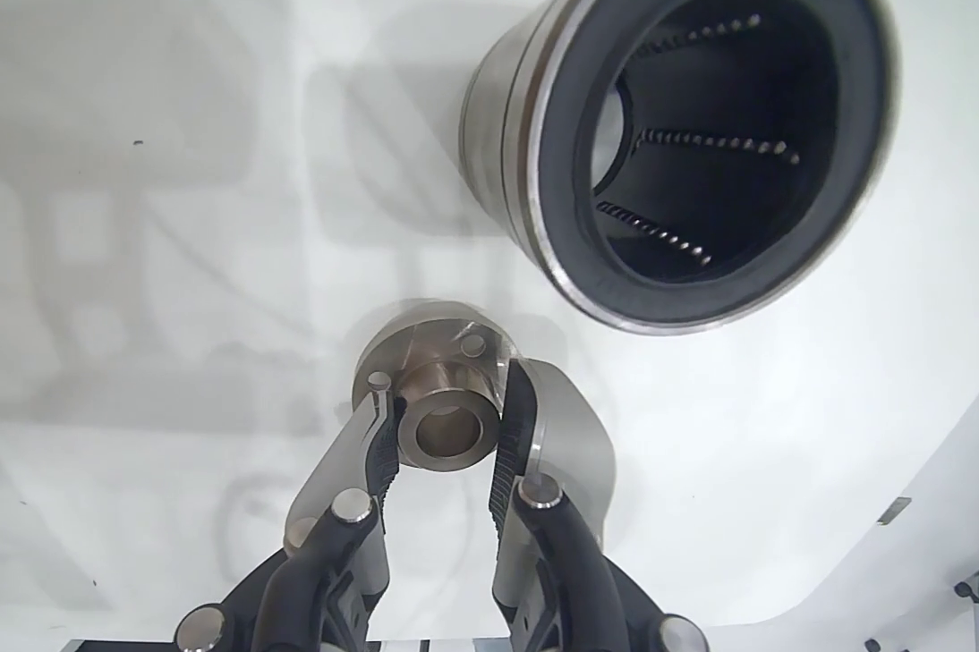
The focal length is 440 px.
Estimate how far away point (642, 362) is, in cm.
15.6
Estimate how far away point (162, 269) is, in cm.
12.4
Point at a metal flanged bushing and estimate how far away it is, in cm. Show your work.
Position in the image: (445, 358)
Endpoints: (415, 466), (445, 303)
Size in pixels = sqrt((445 - 415)^2 + (466 - 303)^2) = 166 px
Actual size ≈ 5.1 cm
Depth = focal length * actual size / size in pixels = 440 * 5.1 / 166 = 13.5 cm
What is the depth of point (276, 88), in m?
0.10
